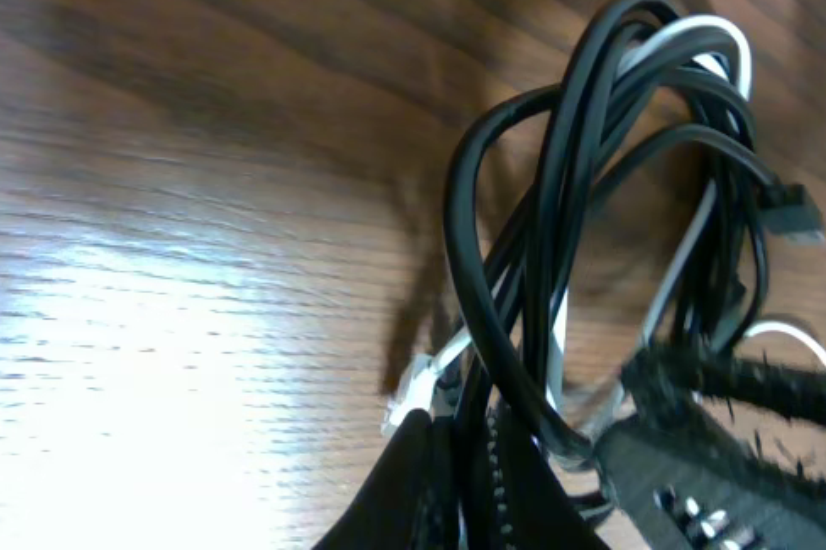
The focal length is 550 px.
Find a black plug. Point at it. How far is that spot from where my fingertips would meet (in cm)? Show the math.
Where the fingertips would meet: at (457, 441), depth ≈ 9.5 cm
Black plug: at (791, 217), depth ≈ 17.6 cm
Forward = object depth − fingertip depth = 17.6 − 9.5 = 8.1 cm
Right of the fingertips ≈ 10.7 cm
Down from the fingertips ≈ -4.3 cm
Distance = √(forward² + right² + down²) = √(8.1² + 10.7² + (-4.3)²) = 14.1 cm
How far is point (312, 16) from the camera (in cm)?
10.6
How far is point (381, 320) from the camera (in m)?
0.139
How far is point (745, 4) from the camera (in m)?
0.156
